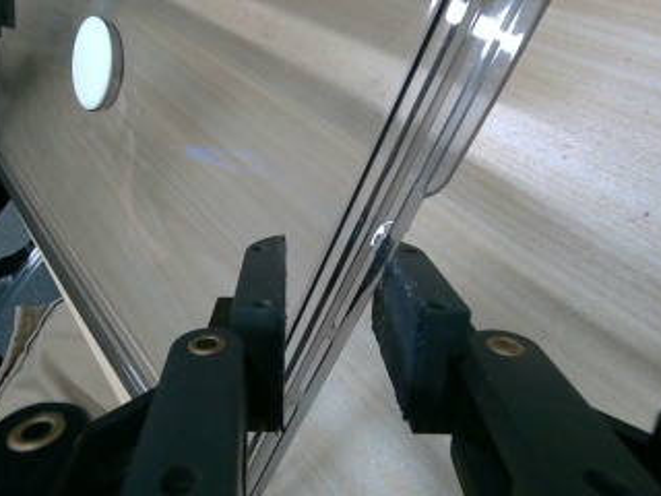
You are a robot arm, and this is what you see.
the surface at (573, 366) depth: 119 mm.
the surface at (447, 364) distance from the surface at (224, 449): 40 mm.
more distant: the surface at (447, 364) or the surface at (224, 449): The surface at (447, 364).
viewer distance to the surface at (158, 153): 204 mm.
